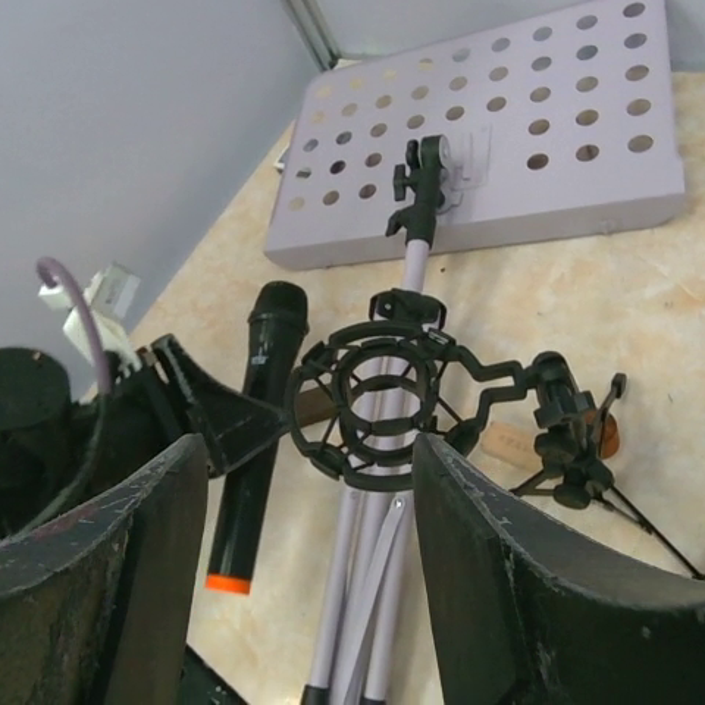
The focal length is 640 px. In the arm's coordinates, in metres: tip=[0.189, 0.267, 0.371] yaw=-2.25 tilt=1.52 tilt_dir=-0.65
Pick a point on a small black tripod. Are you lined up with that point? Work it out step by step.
Small black tripod: pixel (570, 419)
Where the gripper would land if it went straight down: (552, 689)
Gap right in the image ≈ 0.055 m
Gap up in the image ≈ 0.084 m
Image right, in the arm's axes = (cos(yaw), sin(yaw)) = (cos(-2.25), sin(-2.25)) = (-0.628, -0.778)
Image up, in the arm's axes = (-sin(yaw), cos(yaw)) = (0.778, -0.628)
Move = gap right × image right + gap up × image up = 0.055 × (-0.628, -0.778) + 0.084 × (0.778, -0.628) = (0.031, -0.096) m
New position = tip + move = (0.189, 0.267) + (0.031, -0.096) = (0.220, 0.171) m
Length of the move = √(0.031² + (-0.096)²) = 0.101 m
Lined up (within 0.02 m)? 0.101 ≥ 0.02, so no
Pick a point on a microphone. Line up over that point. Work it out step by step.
Microphone: pixel (281, 309)
Where the gripper would land if it went straight down: (552, 689)
Gap right in the image ≈ -0.130 m
Gap up in the image ≈ 0.253 m
Image right, in the arm's axes = (cos(yaw), sin(yaw)) = (cos(-2.25), sin(-2.25)) = (-0.628, -0.778)
Image up, in the arm's axes = (-sin(yaw), cos(yaw)) = (0.778, -0.628)
Move = gap right × image right + gap up × image up = -0.130 × (-0.628, -0.778) + 0.253 × (0.778, -0.628) = (0.278, -0.058) m
New position = tip + move = (0.189, 0.267) + (0.278, -0.058) = (0.467, 0.209) m
Length of the move = √(0.278² + (-0.058)²) = 0.284 m
Lined up to begin with (within 0.02 m)? 0.284 ≥ 0.02, so no
